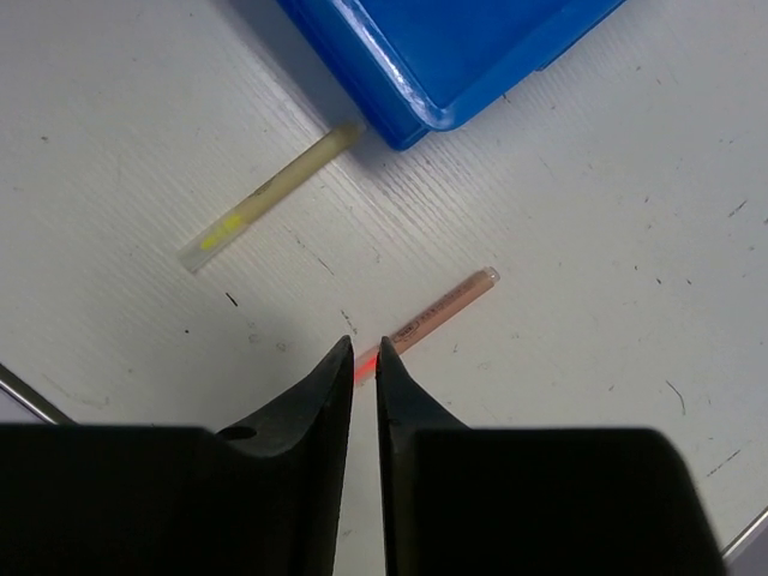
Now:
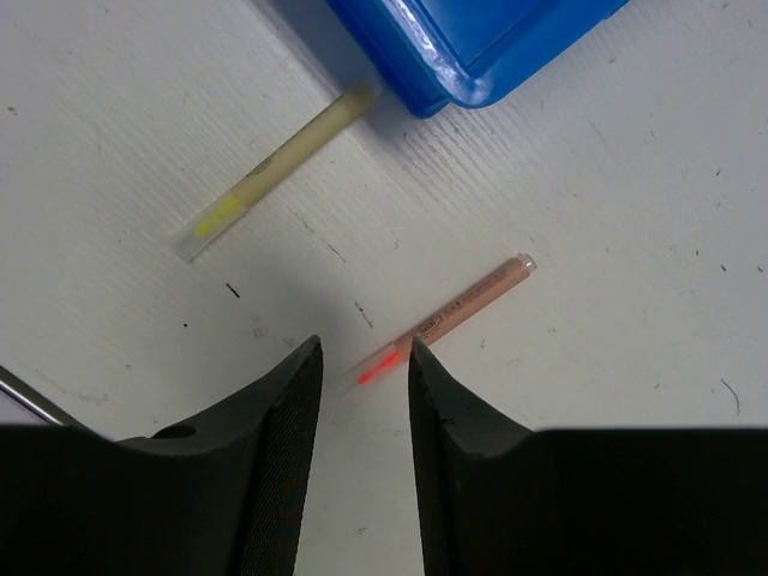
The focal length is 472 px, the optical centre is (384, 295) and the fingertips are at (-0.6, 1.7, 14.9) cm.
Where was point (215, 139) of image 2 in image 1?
[221, 166]
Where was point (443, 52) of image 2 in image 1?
[416, 88]
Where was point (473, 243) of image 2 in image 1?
[444, 257]
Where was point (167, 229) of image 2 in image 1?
[175, 244]
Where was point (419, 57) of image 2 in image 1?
[396, 90]
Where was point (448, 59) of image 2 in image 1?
[420, 93]
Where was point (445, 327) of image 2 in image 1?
[421, 331]
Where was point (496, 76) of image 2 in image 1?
[457, 107]
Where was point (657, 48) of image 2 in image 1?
[588, 98]
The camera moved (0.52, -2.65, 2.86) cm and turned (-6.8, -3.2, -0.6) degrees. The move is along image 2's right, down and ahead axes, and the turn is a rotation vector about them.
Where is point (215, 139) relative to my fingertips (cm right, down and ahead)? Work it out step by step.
In image 1: (221, 166)
Lens distortion: small
Without the rotation = (221, 166) rotated by (6.8, 3.2, 0.6) degrees = (246, 105)
Disparity in y = 105 − 139 = -34 px
Pixels from centre = 105 − 295 = -190 px
Depth = (focal length × move down − pixels from centre × move ahead) ÷ disparity = (472 × (-2.65) − (-190) × 2.86) ÷ (-34) = (-1250.8 − (-543.4)) ÷ (-34) = -707.4 ÷ (-34) = 20.8 cm
Right of the camera = (x − centre x) × depth ÷ focal length = (215 − 384) × 20.8 ÷ 472 = -7.4 cm
Down from the camera = (y − centre y) × depth ÷ focal length = (139 − 295) × 20.8 ÷ 472 = -6.9 cm
Offset = (right, down, depth) − fingertips = (-7.4, -6.9, 20.8) − (-0.6, 1.7, 14.9) = (-6.8, -8.6, 5.9) cm
If I closed now, would that point be between the fingertips? no
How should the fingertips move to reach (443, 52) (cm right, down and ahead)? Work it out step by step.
In image 1: (416, 88)
Lens distortion: small
Without the rotation = (416, 88) rotated by (6.8, 3.2, 0.6) degrees = (448, 16)
Disparity in y = 16 − 52 = -36 px
Pixels from centre = 16 − 295 = -279 px
Depth = (focal length × move down − pixels from centre × move ahead) ÷ disparity = (472 × (-2.65) − (-279) × 2.86) ÷ (-36) = (-1250.8 − (-797.94)) ÷ (-36) = -452.86 ÷ (-36) = 12.6 cm
Right of the camera = (x − centre x) × depth ÷ focal length = (443 − 384) × 12.6 ÷ 472 = 1.6 cm
Down from the camera = (y − centre y) × depth ÷ focal length = (52 − 295) × 12.6 ÷ 472 = -6.5 cm
Offset = (right, down, depth) − fingertips = (1.6, -6.5, 12.6) − (-0.6, 1.7, 14.9) = (2.2, -8.2, -2.3) cm
If I closed now, would that point be between the fingertips? no
